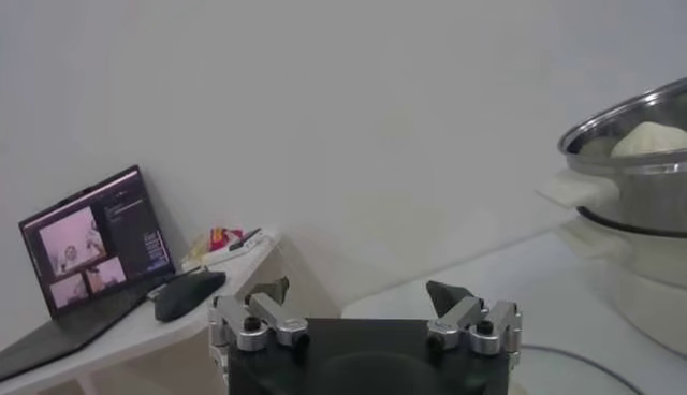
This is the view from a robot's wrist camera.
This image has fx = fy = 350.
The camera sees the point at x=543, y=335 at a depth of 17.7 inches.
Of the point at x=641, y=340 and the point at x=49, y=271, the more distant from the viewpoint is the point at x=49, y=271.
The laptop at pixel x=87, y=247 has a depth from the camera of 30.8 inches.
